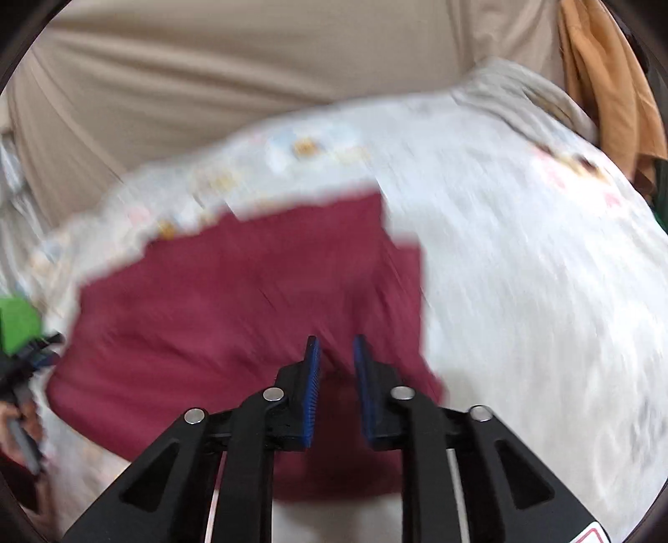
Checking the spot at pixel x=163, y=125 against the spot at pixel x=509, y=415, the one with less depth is the spot at pixel x=509, y=415.
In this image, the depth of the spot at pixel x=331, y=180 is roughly 31 cm.
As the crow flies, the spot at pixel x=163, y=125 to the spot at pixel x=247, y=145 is 25 cm.
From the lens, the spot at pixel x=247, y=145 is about 45 cm away.
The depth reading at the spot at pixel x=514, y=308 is 15 cm.
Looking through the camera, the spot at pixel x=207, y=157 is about 51 cm away.
